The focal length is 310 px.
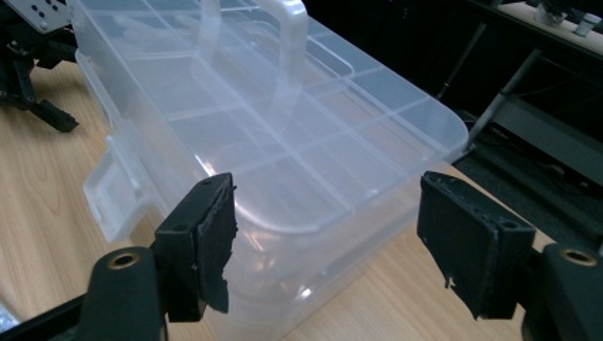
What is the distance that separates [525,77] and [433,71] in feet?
2.376

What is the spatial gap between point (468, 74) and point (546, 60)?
431mm

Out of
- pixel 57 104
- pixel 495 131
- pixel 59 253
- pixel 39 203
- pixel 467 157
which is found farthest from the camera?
pixel 495 131

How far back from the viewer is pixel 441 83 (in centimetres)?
200.9

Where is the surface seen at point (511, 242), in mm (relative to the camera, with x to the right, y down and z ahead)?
(46, 16, 67)

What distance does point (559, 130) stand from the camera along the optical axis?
1337 mm

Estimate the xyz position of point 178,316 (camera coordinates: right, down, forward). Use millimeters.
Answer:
(-29, 34, 72)

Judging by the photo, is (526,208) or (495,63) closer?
(526,208)

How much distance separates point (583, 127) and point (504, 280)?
1969 mm

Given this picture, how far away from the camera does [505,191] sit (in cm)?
153.9

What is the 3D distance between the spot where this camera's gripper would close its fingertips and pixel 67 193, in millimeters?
309

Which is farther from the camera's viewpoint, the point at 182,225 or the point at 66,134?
the point at 66,134

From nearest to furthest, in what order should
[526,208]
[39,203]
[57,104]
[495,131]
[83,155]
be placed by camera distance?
[39,203], [83,155], [57,104], [526,208], [495,131]

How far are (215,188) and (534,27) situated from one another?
1127mm

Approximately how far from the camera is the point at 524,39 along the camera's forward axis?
34.77 inches

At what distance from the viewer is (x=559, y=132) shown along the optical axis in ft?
4.394

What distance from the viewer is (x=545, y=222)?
1.435m

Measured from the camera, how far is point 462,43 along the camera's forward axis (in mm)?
1811

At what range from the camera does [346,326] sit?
0.903 feet

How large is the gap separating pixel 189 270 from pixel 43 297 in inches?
10.08

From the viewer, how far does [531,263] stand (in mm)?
69

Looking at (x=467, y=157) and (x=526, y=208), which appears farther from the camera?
(x=467, y=157)

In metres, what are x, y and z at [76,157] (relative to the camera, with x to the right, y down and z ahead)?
(-0.248, -0.015, 0.338)

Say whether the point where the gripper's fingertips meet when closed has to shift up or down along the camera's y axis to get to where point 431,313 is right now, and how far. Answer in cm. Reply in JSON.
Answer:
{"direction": "down", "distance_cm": 13.4}

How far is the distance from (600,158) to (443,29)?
3.461ft

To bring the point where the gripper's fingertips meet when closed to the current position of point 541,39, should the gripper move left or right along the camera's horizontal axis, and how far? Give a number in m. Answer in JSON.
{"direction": "right", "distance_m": 0.662}

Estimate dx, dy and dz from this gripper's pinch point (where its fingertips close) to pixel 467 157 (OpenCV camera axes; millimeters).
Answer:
(897, -80, 1565)
